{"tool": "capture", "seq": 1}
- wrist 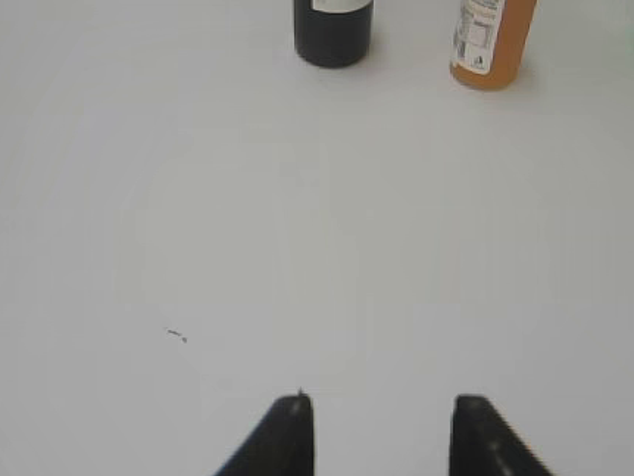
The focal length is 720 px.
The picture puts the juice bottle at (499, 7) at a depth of 47.5 cm.
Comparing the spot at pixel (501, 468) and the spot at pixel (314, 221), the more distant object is the spot at pixel (314, 221).
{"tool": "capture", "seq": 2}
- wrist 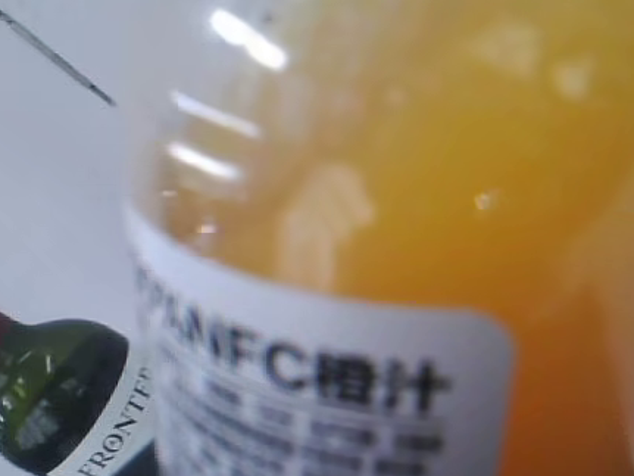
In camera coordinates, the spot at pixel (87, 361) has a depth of 27.9 cm.
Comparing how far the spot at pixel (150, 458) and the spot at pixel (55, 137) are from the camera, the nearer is the spot at pixel (150, 458).
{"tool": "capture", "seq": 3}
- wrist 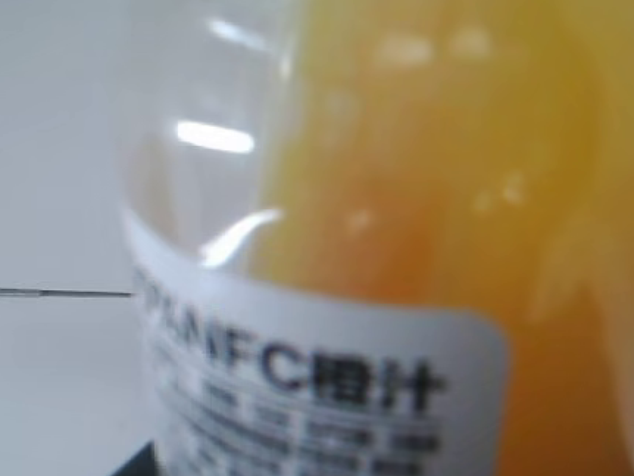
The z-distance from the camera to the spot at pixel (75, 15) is 38.1 cm.
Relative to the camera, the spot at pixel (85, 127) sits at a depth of 39.4 cm.
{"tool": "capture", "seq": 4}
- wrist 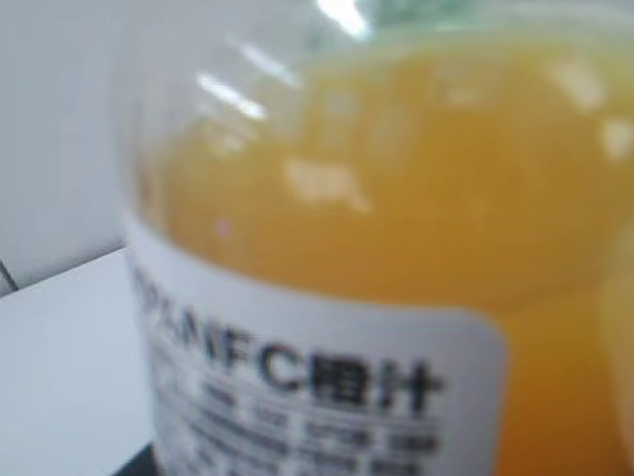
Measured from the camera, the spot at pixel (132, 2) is 38.4 cm away.
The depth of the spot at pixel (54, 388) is 35.9 cm.
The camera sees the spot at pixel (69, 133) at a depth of 40.8 cm.
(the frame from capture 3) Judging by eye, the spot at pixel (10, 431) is 41.7 cm from the camera.
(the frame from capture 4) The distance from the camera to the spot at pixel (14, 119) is 39.4 cm.
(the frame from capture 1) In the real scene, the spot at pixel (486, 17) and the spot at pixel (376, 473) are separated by 31.1 cm, point to point.
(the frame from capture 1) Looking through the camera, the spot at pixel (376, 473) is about 33.3 cm away.
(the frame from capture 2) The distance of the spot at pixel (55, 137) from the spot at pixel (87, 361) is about 16.6 cm.
